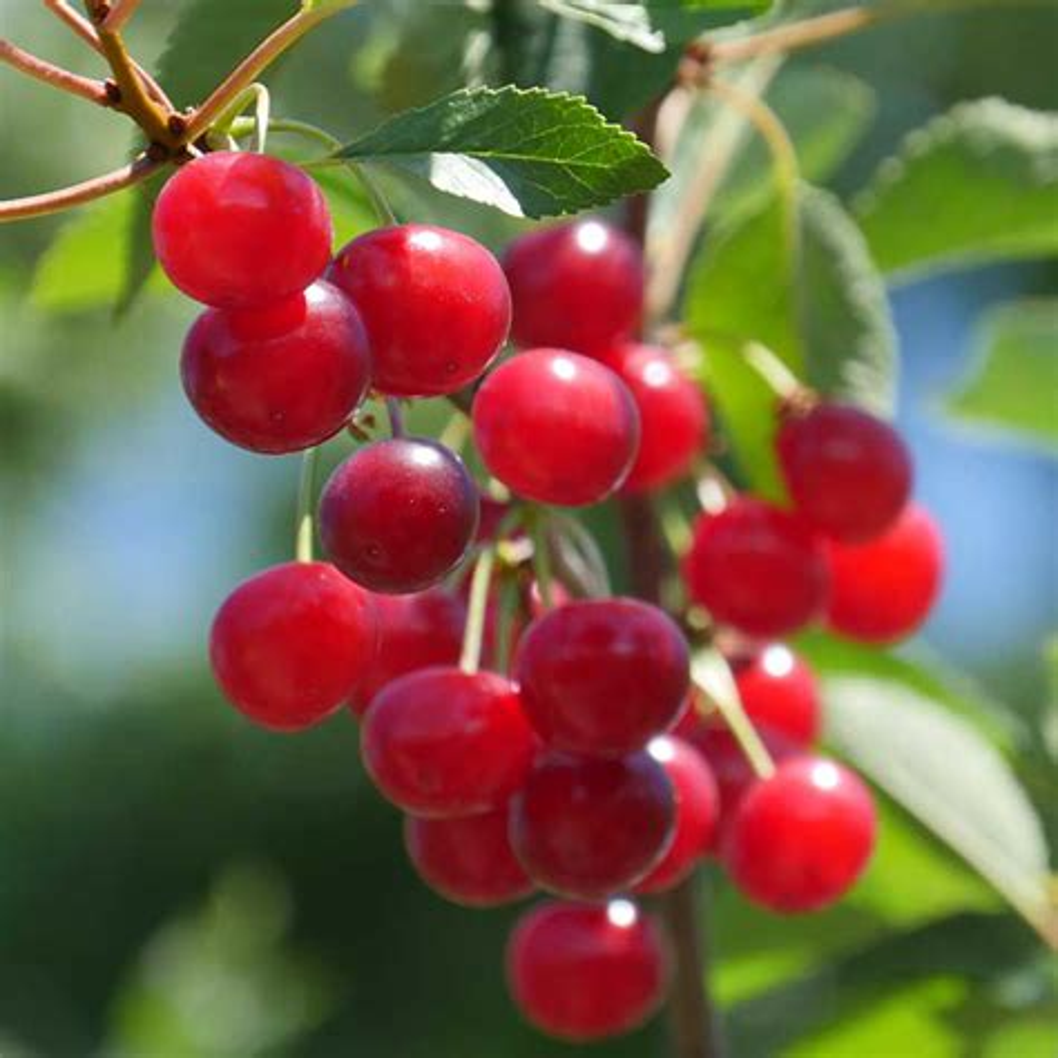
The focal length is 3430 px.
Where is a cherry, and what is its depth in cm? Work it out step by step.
Position in the image: (277, 369)
Endpoints: (186, 391), (367, 349)
Size in pixels = √((367 − 186)² + (391 − 349)²) = 186 px
True size ≈ 1.8 cm
Depth = focal length × true size ÷ size in pixels = 3430 × 1.8 ÷ 186 = 33.2 cm
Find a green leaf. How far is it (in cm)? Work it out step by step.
Position in the image: (516, 150)
Endpoints: (347, 146), (664, 168)
Size in pixels = √((664 − 347)² + (168 − 146)²) = 318 px
True size ≈ 3.1 cm
Depth = focal length × true size ÷ size in pixels = 3430 × 3.1 ÷ 318 = 33.4 cm
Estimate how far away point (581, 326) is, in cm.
42.1
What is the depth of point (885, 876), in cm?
50.6
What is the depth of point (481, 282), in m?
0.342
